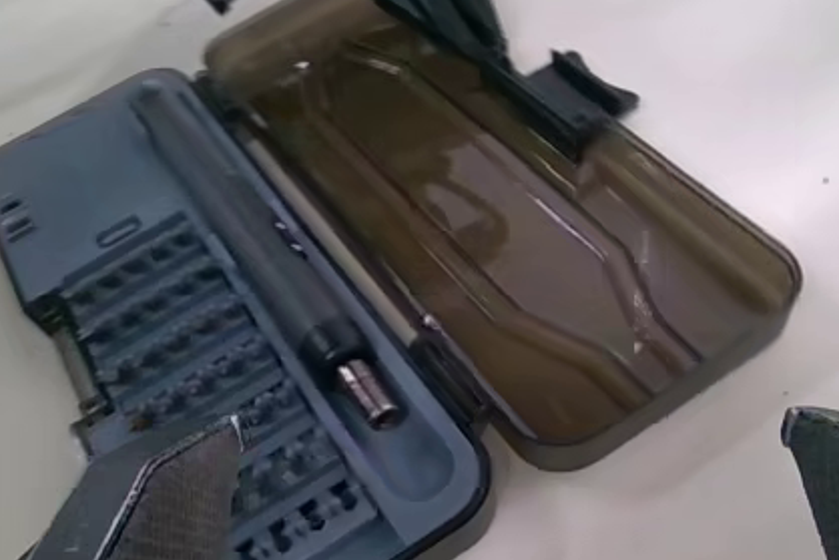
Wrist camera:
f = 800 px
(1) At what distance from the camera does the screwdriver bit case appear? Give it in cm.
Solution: 19.9 centimetres.
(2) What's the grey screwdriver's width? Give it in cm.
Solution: 1.4 centimetres.
